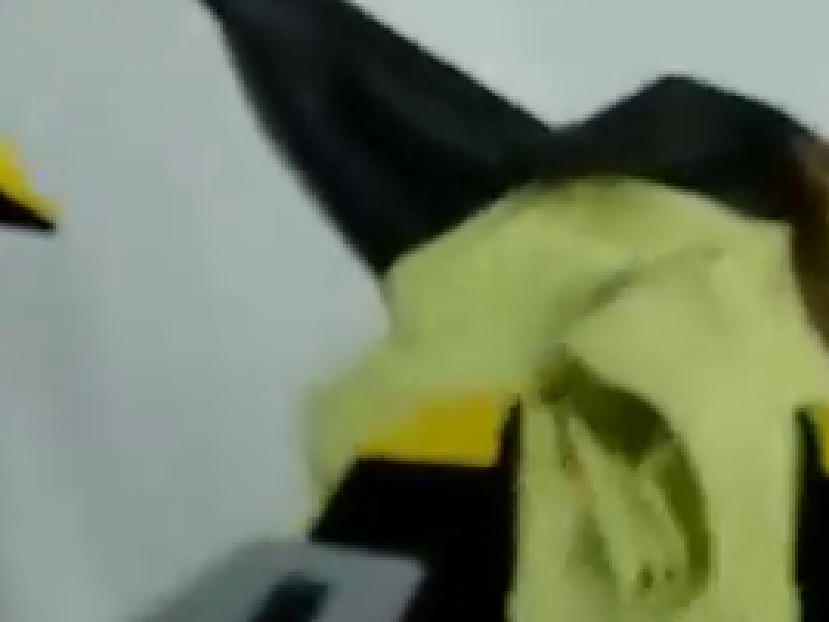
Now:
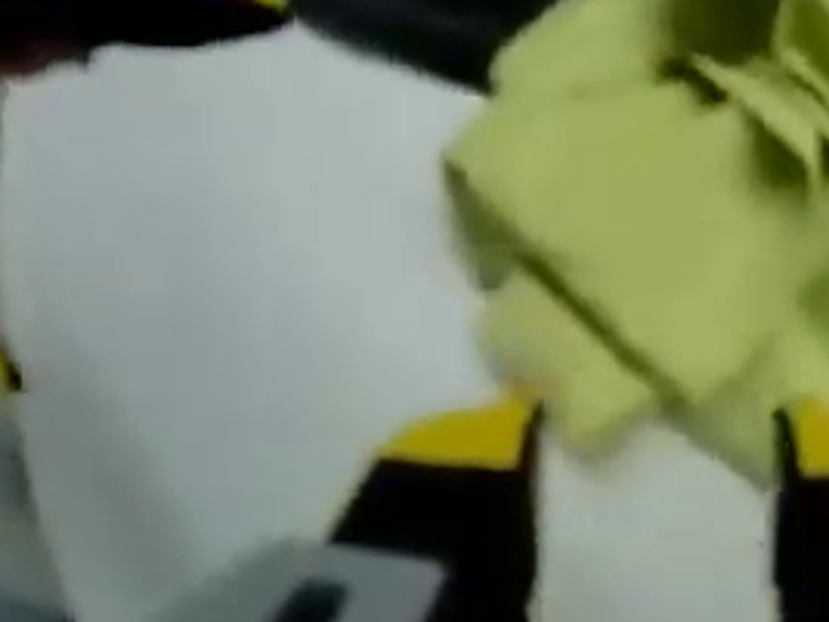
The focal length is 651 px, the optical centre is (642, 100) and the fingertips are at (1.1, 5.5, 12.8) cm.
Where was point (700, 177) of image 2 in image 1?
[533, 535]
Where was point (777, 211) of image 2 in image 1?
[593, 596]
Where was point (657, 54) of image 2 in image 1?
[543, 368]
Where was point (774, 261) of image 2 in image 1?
out of view
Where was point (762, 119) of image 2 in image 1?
[599, 527]
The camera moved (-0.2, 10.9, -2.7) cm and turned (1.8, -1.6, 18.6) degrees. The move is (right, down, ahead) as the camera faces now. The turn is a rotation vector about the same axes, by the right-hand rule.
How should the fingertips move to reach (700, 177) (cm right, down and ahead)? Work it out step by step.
In image 1: (533, 535)
Lens distortion: too large to triangulate
Estimated depth ≈ 17.6 cm
Right of the camera = (x − centre x) × depth / focal length = (700 − 642) × 17.6 / 651 = 1.6 cm
Down from the camera = (y − centre y) × depth / focal length = (177 − 100) × 17.6 / 651 = 2.1 cm
Offset = (right, down, depth) − fingertips = (1.6, 2.1, 17.6) − (1.1, 5.5, 12.8) = (0.5, -3.4, 4.8) cm
Would closing now pinch that exact spot? no
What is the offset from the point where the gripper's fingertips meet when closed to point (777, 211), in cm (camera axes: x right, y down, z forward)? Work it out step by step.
In image 1: (593, 596)
Lens distortion: too large to triangulate
Estimated depth ≈ 16.7 cm
Right of the camera = (x − centre x) × depth / focal length = (777 − 642) × 16.7 / 651 = 3.5 cm
Down from the camera = (y − centre y) × depth / focal length = (211 − 100) × 16.7 / 651 = 2.8 cm
Offset = (right, down, depth) − fingertips = (3.5, 2.8, 16.7) − (1.1, 5.5, 12.8) = (2.4, -2.7, 3.9) cm
Would closing now pinch that exact spot? no
